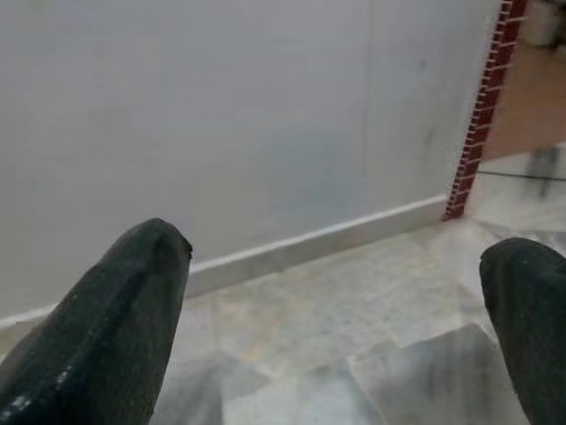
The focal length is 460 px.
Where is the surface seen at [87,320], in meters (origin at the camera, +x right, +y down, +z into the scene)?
(-0.027, 0.015, 0.064)

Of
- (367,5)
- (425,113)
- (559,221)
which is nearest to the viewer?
(367,5)

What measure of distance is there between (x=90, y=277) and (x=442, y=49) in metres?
1.019

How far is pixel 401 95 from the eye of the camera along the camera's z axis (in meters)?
0.985

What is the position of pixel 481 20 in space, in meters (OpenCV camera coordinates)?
(0.423, -0.408, 0.952)

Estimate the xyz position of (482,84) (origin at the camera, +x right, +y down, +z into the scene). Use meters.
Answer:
(0.456, -0.292, 1.019)

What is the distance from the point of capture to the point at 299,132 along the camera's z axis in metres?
0.946

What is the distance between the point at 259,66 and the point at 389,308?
60.5 centimetres

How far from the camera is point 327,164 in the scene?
40.13 inches

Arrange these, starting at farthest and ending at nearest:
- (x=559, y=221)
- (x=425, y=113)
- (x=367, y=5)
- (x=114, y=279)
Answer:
(x=559, y=221) > (x=425, y=113) > (x=367, y=5) > (x=114, y=279)

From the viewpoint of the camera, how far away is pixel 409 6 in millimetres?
881

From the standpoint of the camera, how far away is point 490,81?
1015 mm

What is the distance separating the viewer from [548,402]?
74 mm

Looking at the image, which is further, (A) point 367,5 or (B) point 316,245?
(B) point 316,245

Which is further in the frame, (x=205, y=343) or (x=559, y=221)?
(x=559, y=221)

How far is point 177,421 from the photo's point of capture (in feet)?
2.859

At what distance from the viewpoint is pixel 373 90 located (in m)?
0.953

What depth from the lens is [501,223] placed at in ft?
4.108

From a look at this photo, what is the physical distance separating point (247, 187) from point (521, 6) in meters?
0.688

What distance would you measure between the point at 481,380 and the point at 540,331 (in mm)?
955

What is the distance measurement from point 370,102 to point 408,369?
570 mm

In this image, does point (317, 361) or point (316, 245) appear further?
point (316, 245)

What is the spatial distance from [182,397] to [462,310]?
64.9 centimetres
